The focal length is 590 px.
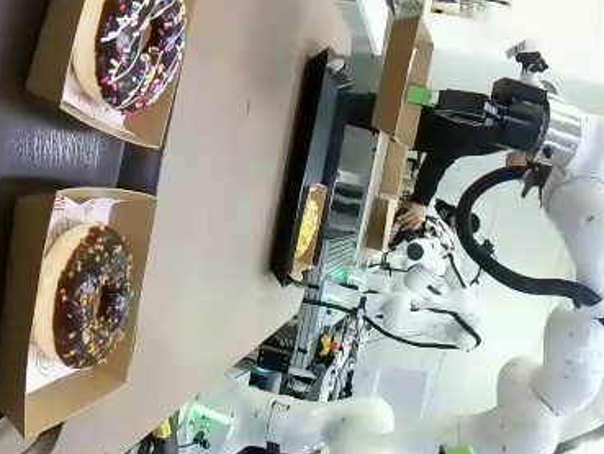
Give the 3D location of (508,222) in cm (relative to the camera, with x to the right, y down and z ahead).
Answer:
(175.9, -5.9, 486.7)

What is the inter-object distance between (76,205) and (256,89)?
1.343 ft

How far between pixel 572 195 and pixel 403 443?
564mm

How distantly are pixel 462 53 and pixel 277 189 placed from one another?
13.239 feet

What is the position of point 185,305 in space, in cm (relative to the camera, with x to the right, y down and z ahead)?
(-12.5, 8.3, 62.4)

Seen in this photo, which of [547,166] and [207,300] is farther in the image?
[547,166]

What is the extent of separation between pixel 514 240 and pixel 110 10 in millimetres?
4946

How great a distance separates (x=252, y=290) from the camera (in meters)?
0.89

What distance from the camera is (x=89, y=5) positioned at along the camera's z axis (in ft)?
0.96

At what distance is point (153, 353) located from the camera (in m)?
0.56

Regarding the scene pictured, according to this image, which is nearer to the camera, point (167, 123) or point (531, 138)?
point (167, 123)

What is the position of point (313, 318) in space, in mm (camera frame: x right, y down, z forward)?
(54, 422, 2713)

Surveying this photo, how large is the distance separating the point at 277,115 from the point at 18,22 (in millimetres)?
554

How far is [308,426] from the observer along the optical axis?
109.5 cm

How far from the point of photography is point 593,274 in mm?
739

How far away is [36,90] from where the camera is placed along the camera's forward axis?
0.945 ft

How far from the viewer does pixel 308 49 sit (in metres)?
0.92

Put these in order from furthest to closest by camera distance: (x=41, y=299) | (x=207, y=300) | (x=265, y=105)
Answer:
(x=265, y=105) → (x=207, y=300) → (x=41, y=299)

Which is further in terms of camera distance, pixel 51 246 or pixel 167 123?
pixel 167 123

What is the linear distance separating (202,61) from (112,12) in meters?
0.24

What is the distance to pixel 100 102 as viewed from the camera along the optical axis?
1.104 feet

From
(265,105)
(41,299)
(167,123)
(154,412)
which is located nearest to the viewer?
(41,299)

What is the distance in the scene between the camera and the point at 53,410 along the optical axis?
13.35 inches
